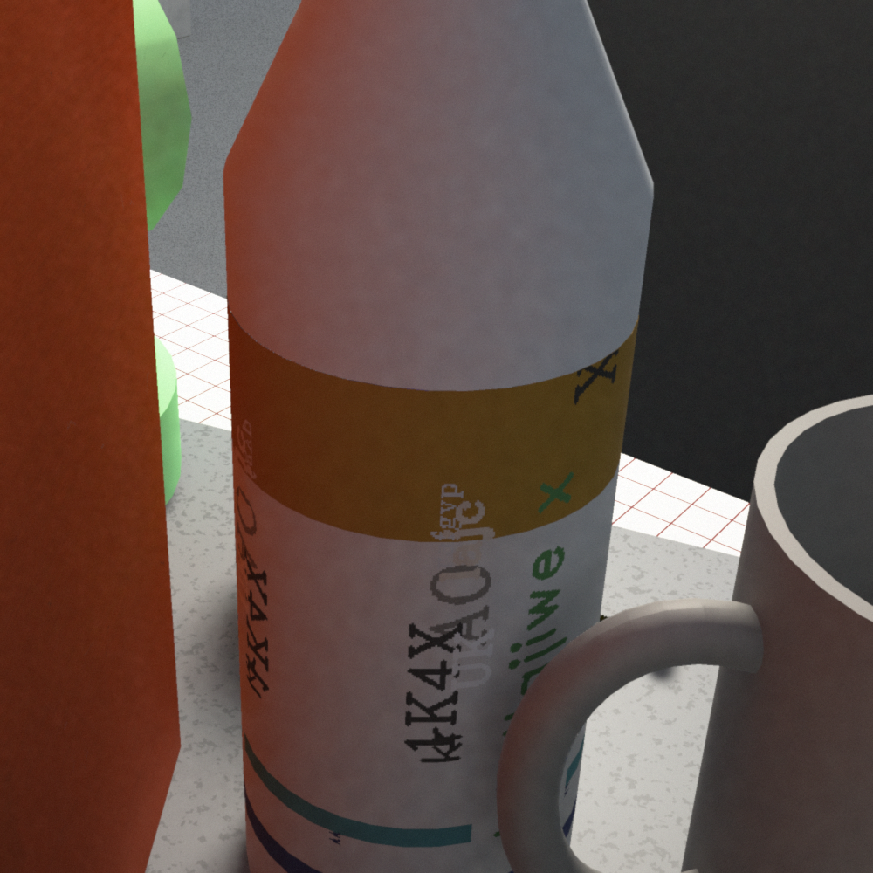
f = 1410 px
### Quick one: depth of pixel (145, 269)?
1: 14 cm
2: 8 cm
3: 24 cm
3

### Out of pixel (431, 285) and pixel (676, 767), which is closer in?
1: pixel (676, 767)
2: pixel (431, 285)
2

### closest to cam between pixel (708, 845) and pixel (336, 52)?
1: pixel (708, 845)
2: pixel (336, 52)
2

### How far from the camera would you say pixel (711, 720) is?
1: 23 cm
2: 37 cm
1

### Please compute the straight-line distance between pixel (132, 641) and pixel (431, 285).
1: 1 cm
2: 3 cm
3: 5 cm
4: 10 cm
4

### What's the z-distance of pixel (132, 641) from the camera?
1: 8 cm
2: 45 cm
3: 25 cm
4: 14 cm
3

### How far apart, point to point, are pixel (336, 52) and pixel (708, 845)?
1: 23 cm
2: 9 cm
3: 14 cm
3

